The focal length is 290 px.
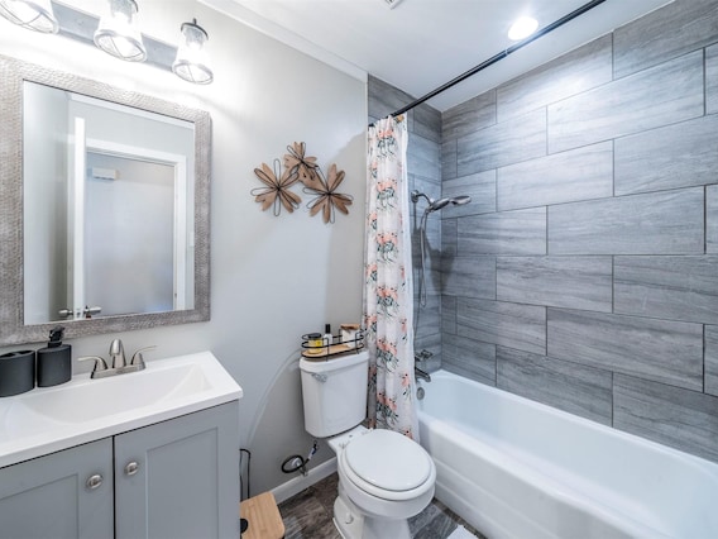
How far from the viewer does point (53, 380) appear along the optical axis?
1.00 m

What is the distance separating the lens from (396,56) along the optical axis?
6.00 feet

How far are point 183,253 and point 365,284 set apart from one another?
104 cm

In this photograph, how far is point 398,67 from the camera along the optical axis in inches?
76.4

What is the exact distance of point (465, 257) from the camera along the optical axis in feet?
7.50

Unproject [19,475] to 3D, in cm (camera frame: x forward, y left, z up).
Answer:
(68, 80, -49)

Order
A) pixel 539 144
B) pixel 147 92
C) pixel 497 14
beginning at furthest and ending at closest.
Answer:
pixel 539 144 → pixel 497 14 → pixel 147 92

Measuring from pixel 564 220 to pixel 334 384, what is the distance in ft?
5.47

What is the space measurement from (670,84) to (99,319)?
2.80 m

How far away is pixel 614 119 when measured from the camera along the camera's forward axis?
1.61 meters

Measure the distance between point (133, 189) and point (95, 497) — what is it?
108 cm

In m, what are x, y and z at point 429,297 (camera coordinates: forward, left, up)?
(2.37, -0.57, -0.23)

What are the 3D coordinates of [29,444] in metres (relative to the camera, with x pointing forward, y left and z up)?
(0.69, 0.79, -0.42)

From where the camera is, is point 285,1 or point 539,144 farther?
point 539,144

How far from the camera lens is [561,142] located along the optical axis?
1.80m

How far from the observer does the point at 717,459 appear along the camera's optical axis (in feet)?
4.42

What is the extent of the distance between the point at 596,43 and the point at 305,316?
2278mm

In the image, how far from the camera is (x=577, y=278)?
5.71ft

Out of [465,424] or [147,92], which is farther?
[465,424]

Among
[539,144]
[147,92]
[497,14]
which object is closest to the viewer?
[147,92]

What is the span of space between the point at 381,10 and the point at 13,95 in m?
1.56

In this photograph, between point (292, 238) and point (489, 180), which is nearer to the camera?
point (292, 238)

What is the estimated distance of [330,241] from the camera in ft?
6.00
